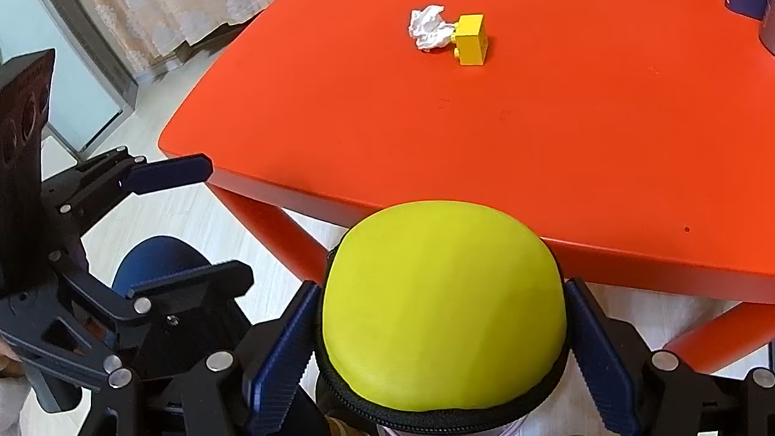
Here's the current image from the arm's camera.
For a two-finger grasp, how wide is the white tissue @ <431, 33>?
approximately 3.4 cm
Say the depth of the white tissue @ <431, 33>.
approximately 30.6 cm
